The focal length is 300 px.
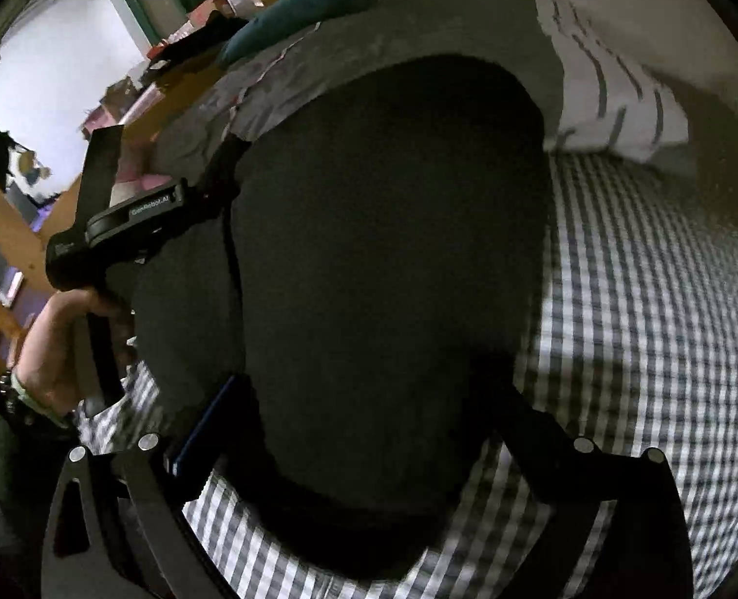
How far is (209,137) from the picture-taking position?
1.589 feet

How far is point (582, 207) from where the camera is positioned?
207 millimetres

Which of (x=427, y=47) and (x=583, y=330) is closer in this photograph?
(x=583, y=330)

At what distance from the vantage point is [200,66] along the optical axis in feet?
2.082

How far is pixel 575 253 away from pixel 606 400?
0.381 feet

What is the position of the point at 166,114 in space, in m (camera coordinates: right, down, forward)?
(-0.624, -0.573, 0.622)

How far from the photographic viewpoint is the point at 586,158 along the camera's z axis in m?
0.233

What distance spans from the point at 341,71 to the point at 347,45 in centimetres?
14.5

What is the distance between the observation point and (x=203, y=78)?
638 millimetres

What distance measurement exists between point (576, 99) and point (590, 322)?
0.255 metres

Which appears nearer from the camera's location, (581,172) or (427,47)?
(581,172)

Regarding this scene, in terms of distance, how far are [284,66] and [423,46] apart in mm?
324

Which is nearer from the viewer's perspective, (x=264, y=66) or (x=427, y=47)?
(x=427, y=47)

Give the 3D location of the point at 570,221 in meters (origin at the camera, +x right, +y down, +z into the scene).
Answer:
(0.172, -0.066, 0.204)

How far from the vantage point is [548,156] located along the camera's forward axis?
0.838 ft

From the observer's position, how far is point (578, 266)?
0.183 meters

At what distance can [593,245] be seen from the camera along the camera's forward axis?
0.185m

